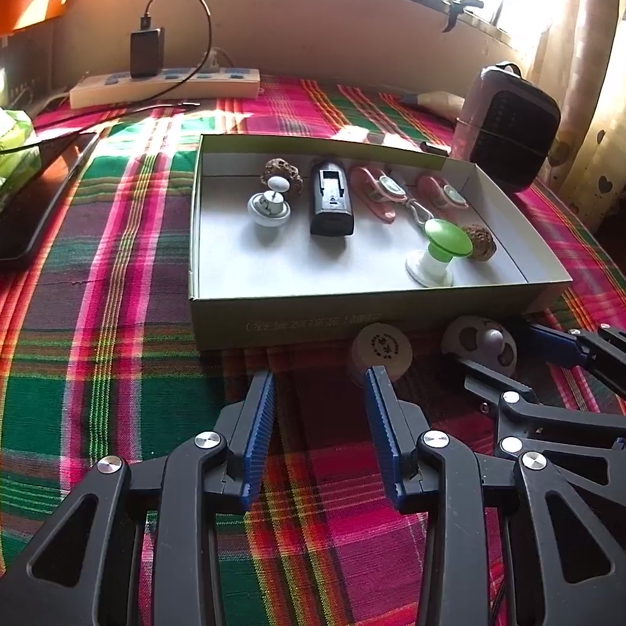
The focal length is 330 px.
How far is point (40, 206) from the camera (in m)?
0.164
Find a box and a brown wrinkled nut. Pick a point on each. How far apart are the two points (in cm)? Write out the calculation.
Box: at (300, 281), depth: about 17.8 cm
Brown wrinkled nut: at (276, 167), depth: about 19.7 cm
Difference in the image plane: about 7.4 cm
Depth difference = 19.7 - 17.8 = 1.9 cm
Distance = sqrt(difference in the image plane^2 + depth difference^2) = sqrt(7.4^2 + 1.9^2) = 7.6 cm
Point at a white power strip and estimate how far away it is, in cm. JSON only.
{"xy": [114, 88], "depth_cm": 29.4}
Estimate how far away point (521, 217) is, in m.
0.228
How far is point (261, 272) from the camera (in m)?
0.176
